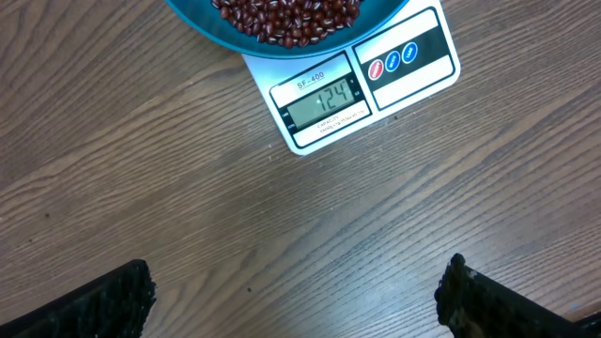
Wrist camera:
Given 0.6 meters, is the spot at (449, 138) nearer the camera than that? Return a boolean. True
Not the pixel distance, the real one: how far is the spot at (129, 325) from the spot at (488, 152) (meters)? 0.290 meters.
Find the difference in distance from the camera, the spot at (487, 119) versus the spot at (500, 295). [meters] 0.193 meters.
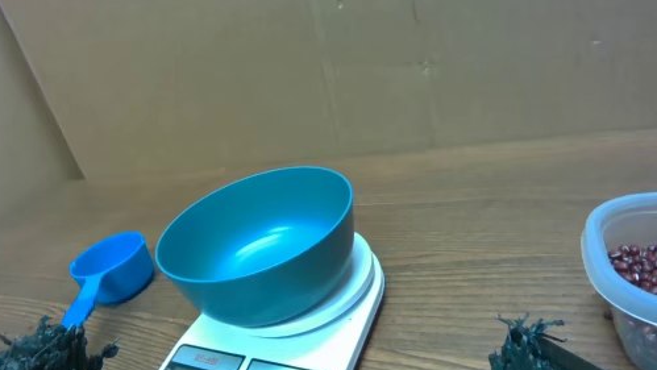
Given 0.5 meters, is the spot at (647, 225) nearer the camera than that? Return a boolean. True
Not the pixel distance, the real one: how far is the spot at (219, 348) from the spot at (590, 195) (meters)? 0.383 meters.
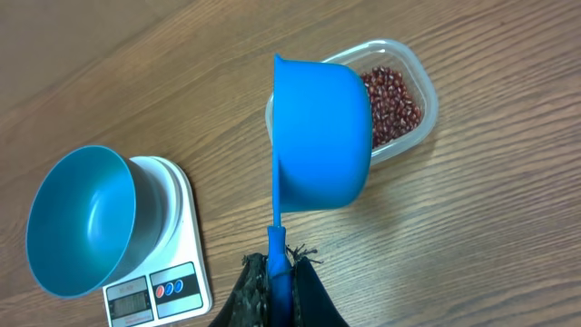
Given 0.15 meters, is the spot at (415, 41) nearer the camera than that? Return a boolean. False
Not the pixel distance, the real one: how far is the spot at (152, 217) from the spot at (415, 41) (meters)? 0.374 meters.
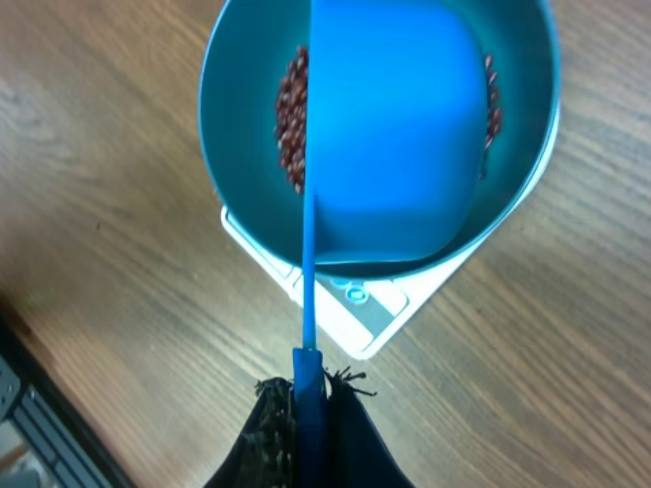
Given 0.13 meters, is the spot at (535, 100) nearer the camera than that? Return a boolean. False
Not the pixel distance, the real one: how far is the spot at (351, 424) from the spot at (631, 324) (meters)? 0.251 meters.
